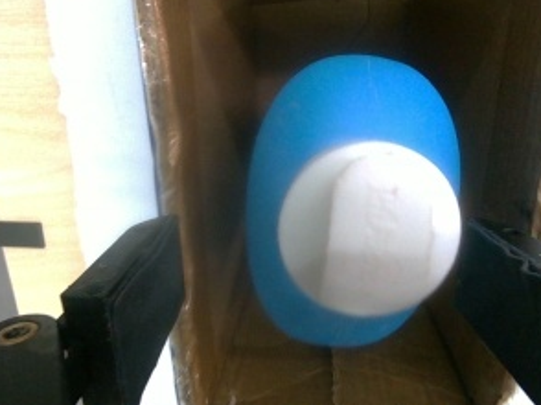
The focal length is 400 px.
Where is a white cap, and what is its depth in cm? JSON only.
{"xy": [370, 216], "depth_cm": 6.3}
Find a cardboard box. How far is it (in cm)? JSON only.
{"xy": [229, 41], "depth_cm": 16.7}
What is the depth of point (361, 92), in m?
0.092
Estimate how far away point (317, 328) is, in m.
0.112
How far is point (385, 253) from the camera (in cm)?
6.5
